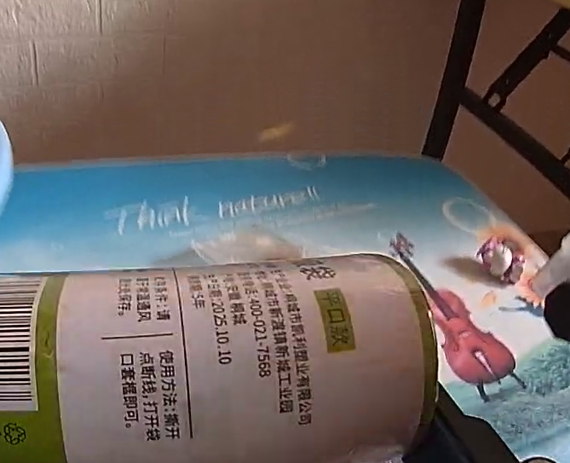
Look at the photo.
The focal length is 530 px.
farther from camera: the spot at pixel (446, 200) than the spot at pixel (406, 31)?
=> no
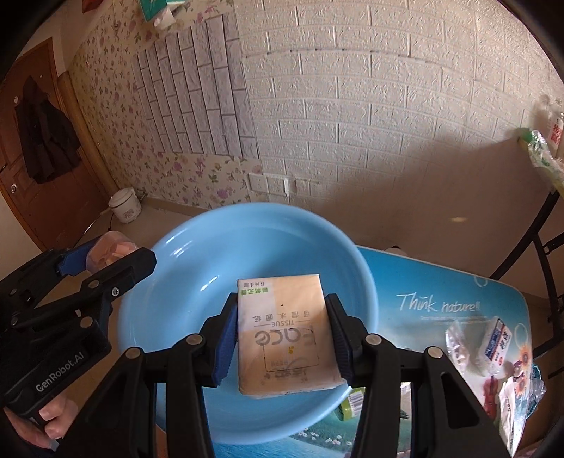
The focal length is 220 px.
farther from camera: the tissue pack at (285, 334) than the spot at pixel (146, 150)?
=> no
